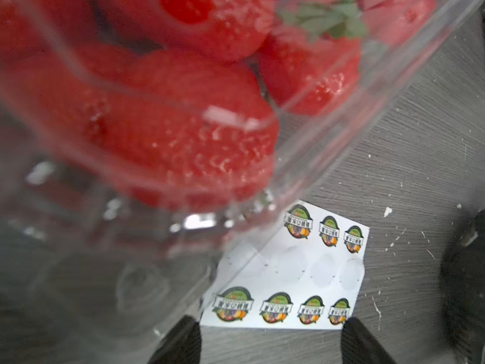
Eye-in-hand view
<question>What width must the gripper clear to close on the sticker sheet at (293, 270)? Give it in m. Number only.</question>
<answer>0.069</answer>
